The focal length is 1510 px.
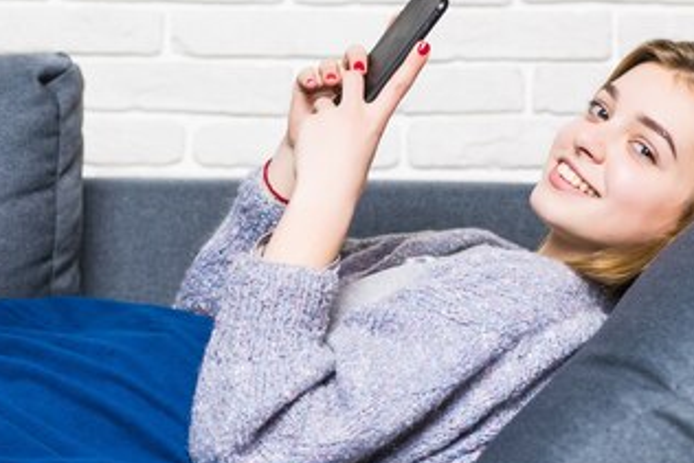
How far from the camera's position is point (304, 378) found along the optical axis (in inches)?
51.9

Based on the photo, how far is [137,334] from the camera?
61.6 inches

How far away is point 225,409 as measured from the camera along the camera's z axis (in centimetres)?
133

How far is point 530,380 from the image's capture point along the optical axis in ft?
4.60

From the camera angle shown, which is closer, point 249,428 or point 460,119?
point 249,428

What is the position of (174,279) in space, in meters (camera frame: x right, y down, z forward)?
(-0.22, 0.06, 1.88)

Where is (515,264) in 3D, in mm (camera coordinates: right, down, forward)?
(165, 32, 1495)

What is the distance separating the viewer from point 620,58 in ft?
6.95

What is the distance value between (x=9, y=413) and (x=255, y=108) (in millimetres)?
849

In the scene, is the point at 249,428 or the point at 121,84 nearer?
the point at 249,428

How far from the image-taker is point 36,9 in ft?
6.99

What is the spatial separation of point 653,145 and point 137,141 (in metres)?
0.81

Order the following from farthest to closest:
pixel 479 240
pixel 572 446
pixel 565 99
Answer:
pixel 565 99, pixel 479 240, pixel 572 446

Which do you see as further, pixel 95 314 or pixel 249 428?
pixel 95 314

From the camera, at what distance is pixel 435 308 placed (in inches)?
56.0

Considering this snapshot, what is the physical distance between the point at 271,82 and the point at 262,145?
3.6 inches

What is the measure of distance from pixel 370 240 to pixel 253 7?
512 mm

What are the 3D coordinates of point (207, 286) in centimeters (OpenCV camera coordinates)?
(-16, 6, 174)

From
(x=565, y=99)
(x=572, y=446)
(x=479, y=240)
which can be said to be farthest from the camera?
(x=565, y=99)

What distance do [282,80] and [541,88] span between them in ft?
1.19

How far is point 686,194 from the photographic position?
1601mm

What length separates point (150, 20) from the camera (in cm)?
213

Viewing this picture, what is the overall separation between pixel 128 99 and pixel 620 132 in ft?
2.60
